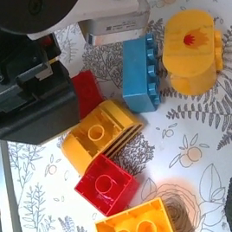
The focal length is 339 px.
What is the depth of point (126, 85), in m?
0.260
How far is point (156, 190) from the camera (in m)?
0.241
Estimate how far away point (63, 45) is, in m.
0.348
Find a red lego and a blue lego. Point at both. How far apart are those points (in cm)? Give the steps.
Red lego: pixel (112, 183), depth ≈ 23.3 cm
Blue lego: pixel (138, 72), depth ≈ 26.2 cm
Offset across the image ≈ 7.9 cm
Depth offset = 26.2 - 23.3 = 2.9 cm
Distance = sqrt(offset across the image^2 + depth offset^2) = sqrt(7.9^2 + 2.9^2) = 8.4 cm
